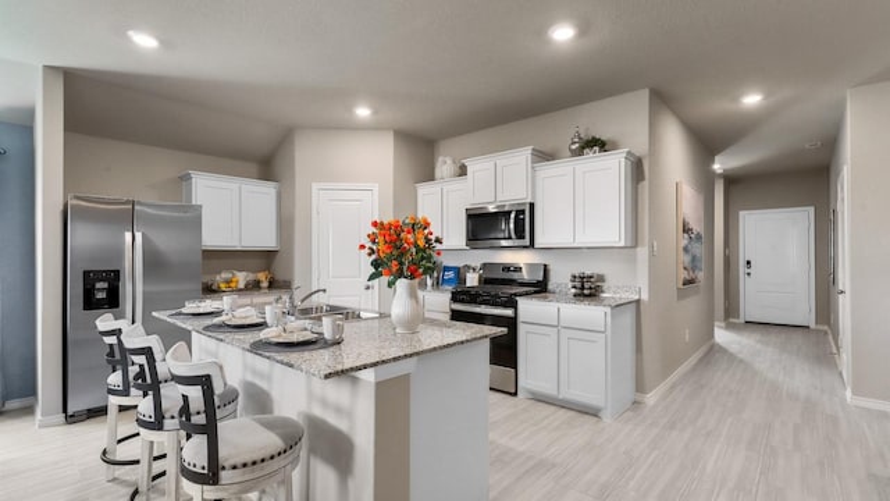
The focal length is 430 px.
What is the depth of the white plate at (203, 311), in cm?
282.1
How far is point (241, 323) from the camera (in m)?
2.316
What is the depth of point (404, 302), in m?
2.105
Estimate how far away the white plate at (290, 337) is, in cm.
190.2
